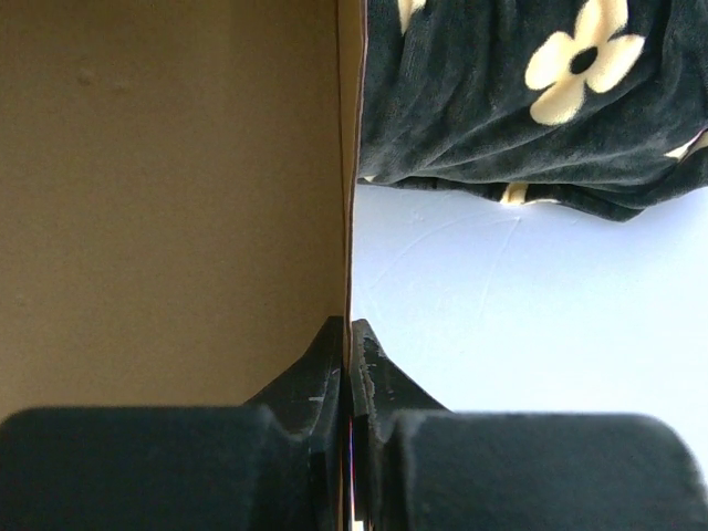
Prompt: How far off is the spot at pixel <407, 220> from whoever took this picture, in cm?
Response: Approximately 60.8 cm.

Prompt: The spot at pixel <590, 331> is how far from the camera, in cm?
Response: It's about 56.7 cm away.

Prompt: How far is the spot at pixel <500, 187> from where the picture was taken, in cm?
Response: Maybe 58.6 cm.

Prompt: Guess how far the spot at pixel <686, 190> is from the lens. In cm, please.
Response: The spot at pixel <686, 190> sits about 50.7 cm away.

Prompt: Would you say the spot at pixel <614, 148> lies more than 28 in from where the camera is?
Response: nope

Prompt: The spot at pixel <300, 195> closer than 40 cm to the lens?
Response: yep

